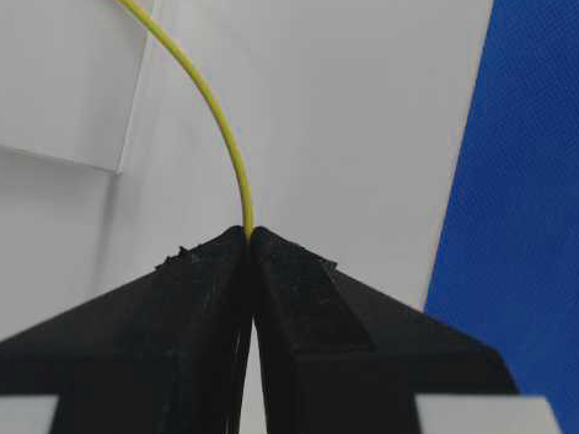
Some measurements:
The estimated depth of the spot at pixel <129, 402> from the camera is 6.8 cm.
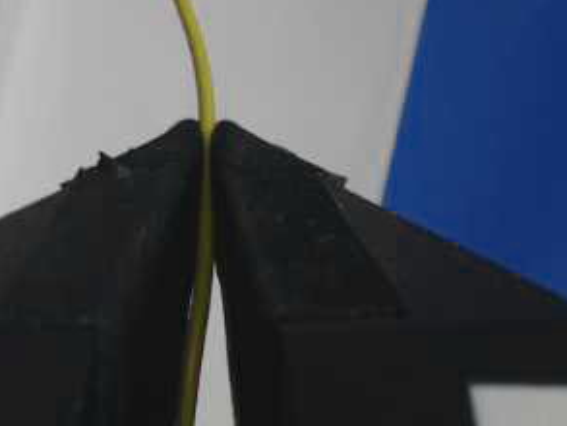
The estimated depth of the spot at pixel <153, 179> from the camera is 12.3 cm.
